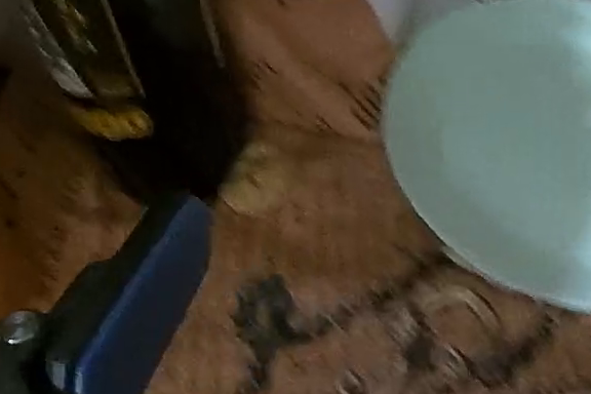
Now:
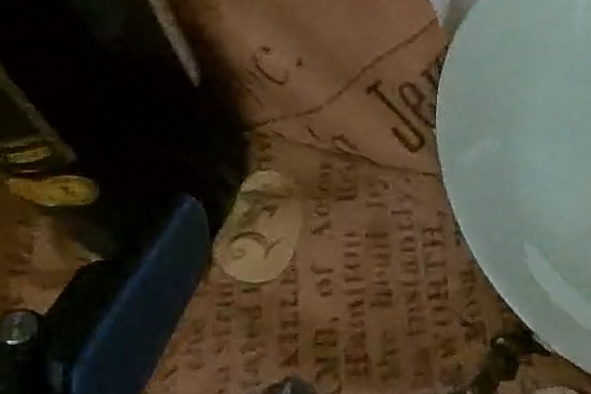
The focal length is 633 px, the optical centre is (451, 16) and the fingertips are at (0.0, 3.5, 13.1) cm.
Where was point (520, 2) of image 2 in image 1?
[453, 39]
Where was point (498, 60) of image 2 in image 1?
[435, 76]
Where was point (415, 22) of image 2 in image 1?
[373, 42]
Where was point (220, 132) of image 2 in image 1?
[232, 109]
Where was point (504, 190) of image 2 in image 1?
[437, 164]
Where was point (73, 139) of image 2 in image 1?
[146, 82]
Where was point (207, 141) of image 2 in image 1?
[224, 111]
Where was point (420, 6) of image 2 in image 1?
[377, 32]
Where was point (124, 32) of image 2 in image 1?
[181, 27]
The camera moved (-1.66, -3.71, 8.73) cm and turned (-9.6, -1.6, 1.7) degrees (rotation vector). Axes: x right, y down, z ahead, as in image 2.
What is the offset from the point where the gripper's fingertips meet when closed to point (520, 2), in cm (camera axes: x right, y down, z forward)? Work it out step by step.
Match in image 1: (453, 39)
Lens distortion: small
Without the rotation = (453, 39) rotated by (9.6, 1.6, -1.7) degrees = (470, -68)
Parallax in y = -68 - 2 = -70 px
Pixels from centre = -68 - 16 = -84 px
Depth = (focal length × move down - pixels from centre × move ahead) / parallax = (633 × (-3.71) - (-84) × 8.73) / (-70) = (-2348.43 - (-733.32)) / (-70) = -1615.11 / (-70) = 23.1 cm
Right of the camera = (x - centre x) × depth / focal length = (520 - 451) × 23.1 / 633 = 2.5 cm
Down from the camera = (y - centre y) × depth / focal length = (2 - 16) × 23.1 / 633 = -0.5 cm
Offset = (right, down, depth) - fingertips = (2.5, -0.5, 23.1) - (0.0, 3.5, 13.1) = (2.5, -4.0, 10.0) cm
Would the fingertips close on that exact spot? no
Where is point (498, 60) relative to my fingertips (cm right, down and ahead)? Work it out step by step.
Match in image 1: (435, 76)
Lens distortion: small
Without the rotation = (435, 76) rotated by (9.6, 1.6, -1.7) degrees = (453, -30)
Parallax in y = -30 - 60 = -90 px
Pixels from centre = -30 - 16 = -46 px
Depth = (focal length × move down - pixels from centre × move ahead) / parallax = (633 × (-3.71) - (-46) × 8.73) / (-90) = (-2348.43 - (-401.58)) / (-90) = -1946.85 / (-90) = 21.6 cm
Right of the camera = (x - centre x) × depth / focal length = (498 - 451) × 21.6 / 633 = 1.6 cm
Down from the camera = (y - centre y) × depth / focal length = (60 - 16) × 21.6 / 633 = 1.5 cm
Offset = (right, down, depth) - fingertips = (1.6, 1.5, 21.6) - (0.0, 3.5, 13.1) = (1.6, -2.0, 8.5) cm
Would the fingertips close on that exact spot? no
